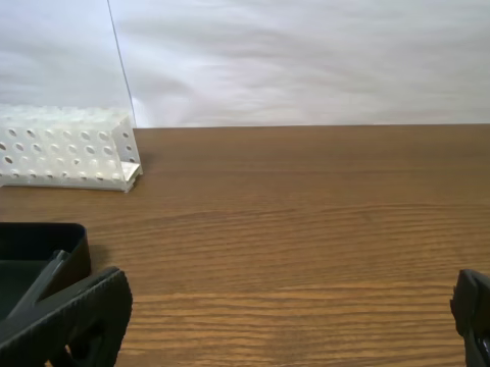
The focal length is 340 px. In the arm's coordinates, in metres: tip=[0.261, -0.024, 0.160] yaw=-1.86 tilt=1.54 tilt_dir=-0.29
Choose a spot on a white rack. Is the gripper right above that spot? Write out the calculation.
White rack: pixel (65, 147)
Where the gripper would land: below the picture
Offset right in the picture ≈ -0.290 m
Offset up in the picture ≈ 0.313 m
Picture right, in the arm's axes = (cos(yaw), sin(yaw)) = (cos(-1.86), sin(-1.86)) = (-0.285, -0.958)
Picture up, in the arm's axes = (-sin(yaw), cos(yaw)) = (0.958, -0.285)
Move = offset right × picture right + offset up × picture up = -0.290 × (-0.285, -0.958) + 0.313 × (0.958, -0.285) = (0.383, 0.189) m
Goal = tip + move = (0.261, -0.024) + (0.383, 0.189) = (0.644, 0.165) m
Length of the move = √(0.383² + 0.189²) = 0.427 m
Lined up (within 0.02 m)? 0.427 ≥ 0.02, so no
